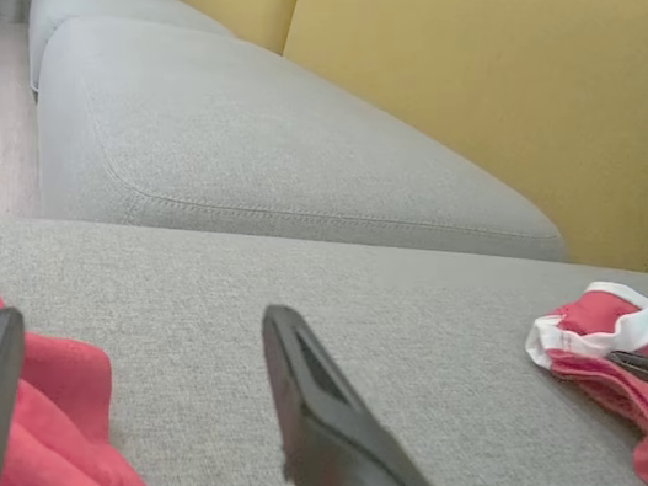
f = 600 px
Operator: In this picture, how far from the camera is point x=234, y=5, in centimetres?
Robot: around 193.6 centimetres
Operator: Say whether point x=628, y=374 is located less than 10 centimetres from the camera that shot this.
Robot: no
Operator: In this picture, how far from the camera is point x=401, y=143, in centimetres?
Robot: around 85.4 centimetres
